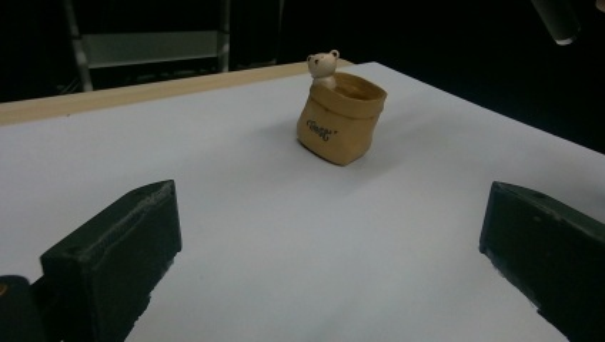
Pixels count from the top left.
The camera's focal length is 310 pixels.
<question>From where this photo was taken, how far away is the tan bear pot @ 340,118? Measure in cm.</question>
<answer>30.4 centimeters</answer>
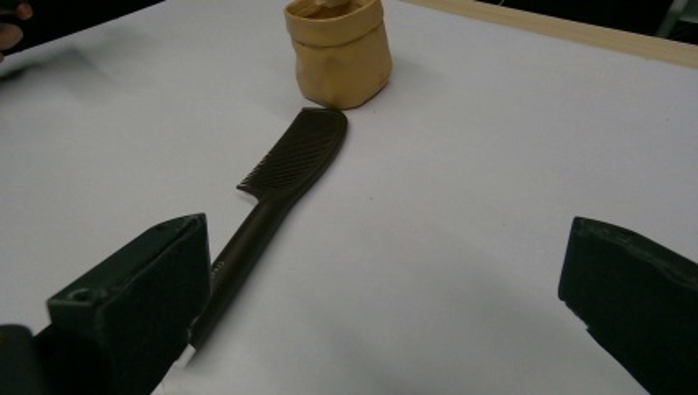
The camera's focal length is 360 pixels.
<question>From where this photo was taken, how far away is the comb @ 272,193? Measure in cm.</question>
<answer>23.7 centimeters</answer>
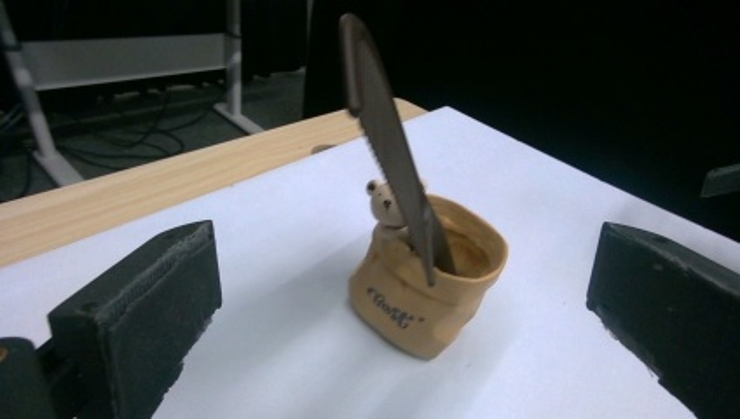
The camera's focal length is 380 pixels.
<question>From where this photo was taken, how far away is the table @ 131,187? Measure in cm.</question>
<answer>34.4 centimeters</answer>
